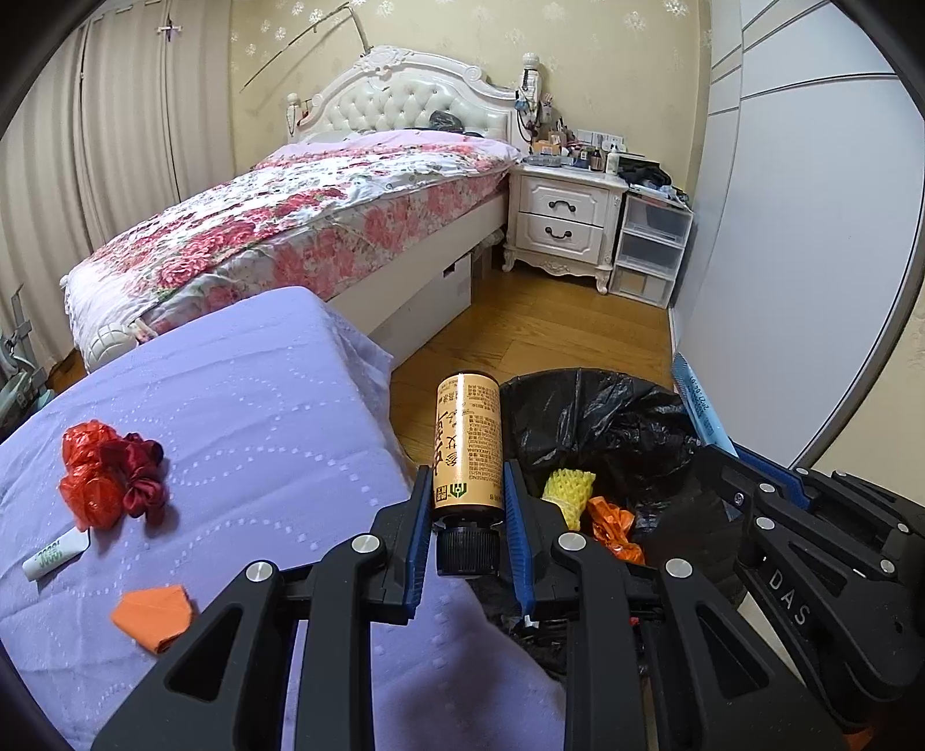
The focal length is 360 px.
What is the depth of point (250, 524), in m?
0.137
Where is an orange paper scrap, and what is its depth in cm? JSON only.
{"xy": [611, 520], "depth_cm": 28.6}
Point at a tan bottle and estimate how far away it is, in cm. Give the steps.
Location: (467, 437)
Endpoints: (433, 473), (501, 473)
Apparent size = 501 − 433 = 68 px
Actual size ≈ 2.1 cm
Distance from the camera = focal length × actual size ÷ apparent size = 360 × 2.1 ÷ 68 = 11.1 cm
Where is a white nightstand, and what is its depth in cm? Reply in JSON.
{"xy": [563, 212], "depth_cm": 140.9}
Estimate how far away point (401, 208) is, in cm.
84.1
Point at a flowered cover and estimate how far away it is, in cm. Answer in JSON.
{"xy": [319, 215], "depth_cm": 62.2}
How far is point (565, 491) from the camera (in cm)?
30.3
